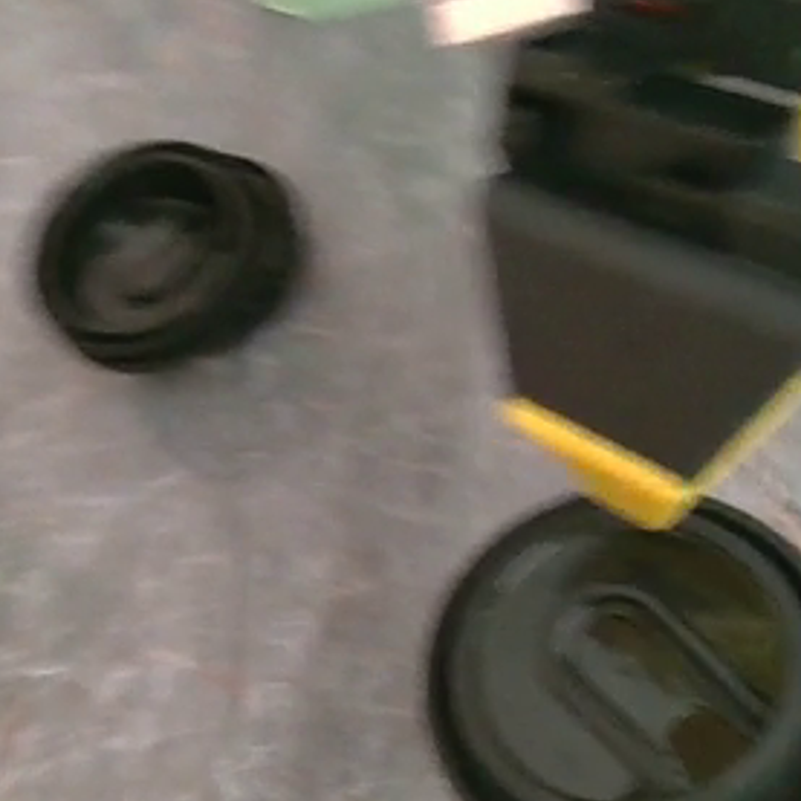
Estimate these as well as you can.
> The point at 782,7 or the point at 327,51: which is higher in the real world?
The point at 782,7.
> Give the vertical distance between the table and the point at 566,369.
About 7.4 inches.
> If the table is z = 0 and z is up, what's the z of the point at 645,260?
About 8.2 inches.
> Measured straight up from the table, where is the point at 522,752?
About 4.5 inches.
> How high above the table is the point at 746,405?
About 7.7 inches.
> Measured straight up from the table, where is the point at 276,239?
About 1.1 inches.
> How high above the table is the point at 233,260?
About 1.6 inches.
